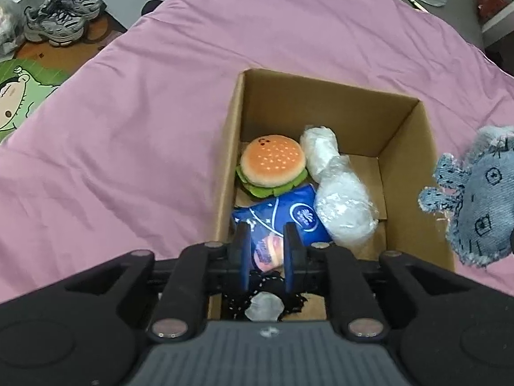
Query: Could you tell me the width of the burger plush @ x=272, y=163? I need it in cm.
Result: 5.7 centimetres
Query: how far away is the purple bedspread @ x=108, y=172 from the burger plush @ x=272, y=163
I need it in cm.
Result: 14.6 centimetres
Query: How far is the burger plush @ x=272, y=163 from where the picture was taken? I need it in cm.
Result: 26.9 centimetres
